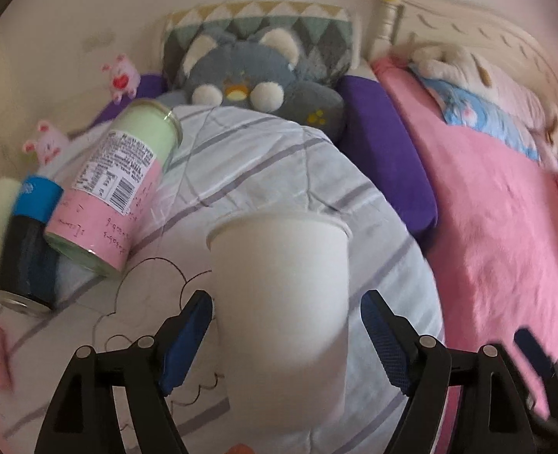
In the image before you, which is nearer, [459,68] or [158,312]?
[158,312]

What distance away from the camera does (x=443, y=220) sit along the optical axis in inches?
15.58

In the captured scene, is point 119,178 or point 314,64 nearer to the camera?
point 119,178

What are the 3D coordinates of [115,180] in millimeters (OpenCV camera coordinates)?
(-106, -30, 126)

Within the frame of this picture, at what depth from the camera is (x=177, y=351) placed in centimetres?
7.2

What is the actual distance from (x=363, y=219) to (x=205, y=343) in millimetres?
141

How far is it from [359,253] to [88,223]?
0.178 m

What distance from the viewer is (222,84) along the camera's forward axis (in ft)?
1.957

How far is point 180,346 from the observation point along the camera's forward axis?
7.5 centimetres

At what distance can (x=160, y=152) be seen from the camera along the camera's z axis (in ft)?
0.540

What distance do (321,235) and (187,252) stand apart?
10.5 cm

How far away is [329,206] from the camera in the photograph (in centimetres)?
18.1

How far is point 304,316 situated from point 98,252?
0.400 feet

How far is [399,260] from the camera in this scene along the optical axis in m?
0.158

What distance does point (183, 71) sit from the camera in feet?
1.993

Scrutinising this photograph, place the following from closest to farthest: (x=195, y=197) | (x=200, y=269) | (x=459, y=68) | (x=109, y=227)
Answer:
(x=109, y=227) → (x=200, y=269) → (x=195, y=197) → (x=459, y=68)

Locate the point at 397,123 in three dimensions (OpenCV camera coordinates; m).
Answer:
(0.291, -0.256, 0.496)

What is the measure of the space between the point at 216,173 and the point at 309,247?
5.31 inches

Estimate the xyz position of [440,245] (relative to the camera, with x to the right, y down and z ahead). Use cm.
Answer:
(32.2, 3.7, 39.6)

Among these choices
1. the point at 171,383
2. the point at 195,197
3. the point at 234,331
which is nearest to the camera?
the point at 171,383

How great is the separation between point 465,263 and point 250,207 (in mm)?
401

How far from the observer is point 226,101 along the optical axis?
2.036ft

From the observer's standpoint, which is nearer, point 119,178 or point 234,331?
point 234,331
